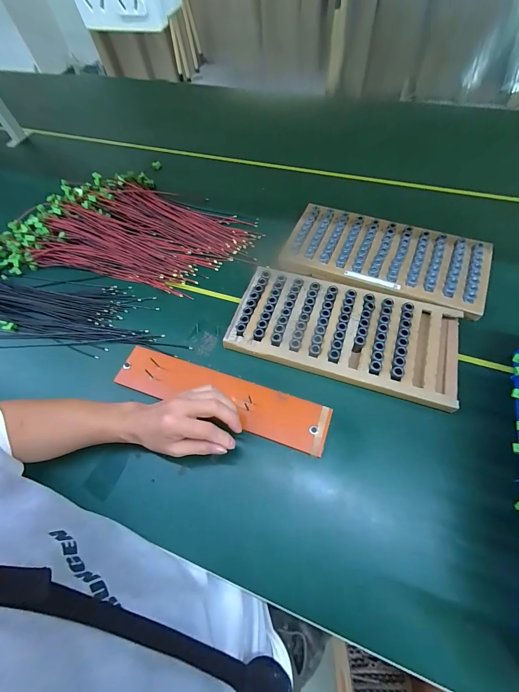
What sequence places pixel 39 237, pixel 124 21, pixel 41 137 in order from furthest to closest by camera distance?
pixel 41 137 → pixel 39 237 → pixel 124 21

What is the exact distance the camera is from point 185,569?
34.7 centimetres

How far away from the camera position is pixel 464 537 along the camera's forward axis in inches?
14.23

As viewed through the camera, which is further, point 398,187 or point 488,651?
point 398,187

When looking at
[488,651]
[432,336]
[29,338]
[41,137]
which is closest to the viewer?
[488,651]

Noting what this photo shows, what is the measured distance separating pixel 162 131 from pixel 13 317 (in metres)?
1.022

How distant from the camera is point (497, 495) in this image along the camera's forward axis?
370 millimetres

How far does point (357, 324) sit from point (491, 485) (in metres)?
0.275

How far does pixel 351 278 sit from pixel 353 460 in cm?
31.3

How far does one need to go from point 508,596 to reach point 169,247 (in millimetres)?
747

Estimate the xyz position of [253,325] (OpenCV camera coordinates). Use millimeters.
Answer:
(-10, -34, 488)

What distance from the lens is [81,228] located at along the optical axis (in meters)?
0.653

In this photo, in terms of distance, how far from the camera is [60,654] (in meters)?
0.169

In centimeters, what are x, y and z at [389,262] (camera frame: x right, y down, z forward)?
(23.9, -15.4, 53.9)

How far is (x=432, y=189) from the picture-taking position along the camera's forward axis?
68.4 cm

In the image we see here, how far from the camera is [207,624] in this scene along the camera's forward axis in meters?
0.294

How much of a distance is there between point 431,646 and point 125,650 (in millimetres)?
322

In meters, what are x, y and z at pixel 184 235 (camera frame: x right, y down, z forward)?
(-0.166, -0.244, 0.645)

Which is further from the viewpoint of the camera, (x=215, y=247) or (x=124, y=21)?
(x=215, y=247)

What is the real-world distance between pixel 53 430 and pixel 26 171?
3.234 feet

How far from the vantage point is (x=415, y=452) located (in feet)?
1.376

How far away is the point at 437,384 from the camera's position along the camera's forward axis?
42.8cm

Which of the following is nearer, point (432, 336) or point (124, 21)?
point (124, 21)
